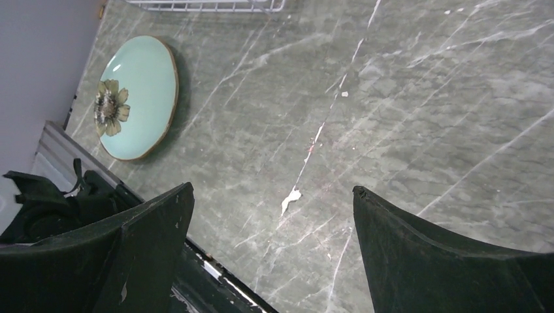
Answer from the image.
If I wanted my jaws lined up with the pale green round plate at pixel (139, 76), how far would I slide sideways? Reply in plain English. Answer: Around 22.9 centimetres to the left.
Determine the axial distance between the fingertips and the pale green round plate. Reply in plain English. Answer: 31.3 centimetres from the fingertips.
